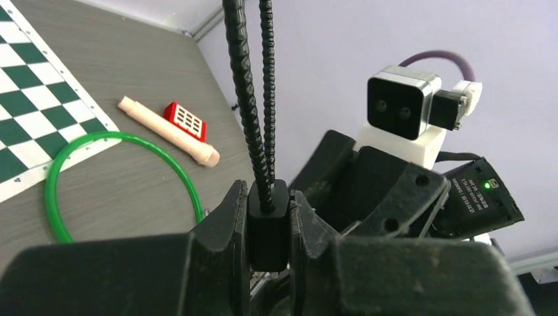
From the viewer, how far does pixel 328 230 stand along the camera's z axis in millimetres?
92

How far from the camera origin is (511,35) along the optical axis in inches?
25.30

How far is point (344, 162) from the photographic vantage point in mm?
199

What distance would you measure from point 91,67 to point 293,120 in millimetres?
531

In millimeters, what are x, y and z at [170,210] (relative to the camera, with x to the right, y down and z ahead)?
(-207, 97, 538)

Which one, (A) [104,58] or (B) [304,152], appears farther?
(B) [304,152]

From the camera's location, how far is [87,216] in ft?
1.354

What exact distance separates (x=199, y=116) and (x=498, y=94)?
0.738 metres

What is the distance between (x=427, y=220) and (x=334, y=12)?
759 millimetres

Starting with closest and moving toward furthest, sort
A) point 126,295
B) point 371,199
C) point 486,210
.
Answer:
point 126,295 → point 371,199 → point 486,210

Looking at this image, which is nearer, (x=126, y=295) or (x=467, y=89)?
(x=126, y=295)

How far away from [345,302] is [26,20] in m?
0.667

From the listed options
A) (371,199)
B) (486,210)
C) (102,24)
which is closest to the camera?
(371,199)

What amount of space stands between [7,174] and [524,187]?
0.994m

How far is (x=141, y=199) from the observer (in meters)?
0.498

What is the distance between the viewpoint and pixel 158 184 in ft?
1.782

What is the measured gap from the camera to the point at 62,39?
1.679 feet

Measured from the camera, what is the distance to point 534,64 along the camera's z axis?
0.636 m

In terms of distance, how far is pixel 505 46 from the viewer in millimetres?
650

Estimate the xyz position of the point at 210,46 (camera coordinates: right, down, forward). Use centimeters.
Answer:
(-23.0, -37.6, 94.7)

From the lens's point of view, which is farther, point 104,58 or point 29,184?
point 104,58

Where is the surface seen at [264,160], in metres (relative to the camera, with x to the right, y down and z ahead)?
(-0.005, 0.001, 0.104)

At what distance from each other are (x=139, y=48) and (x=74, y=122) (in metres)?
0.299
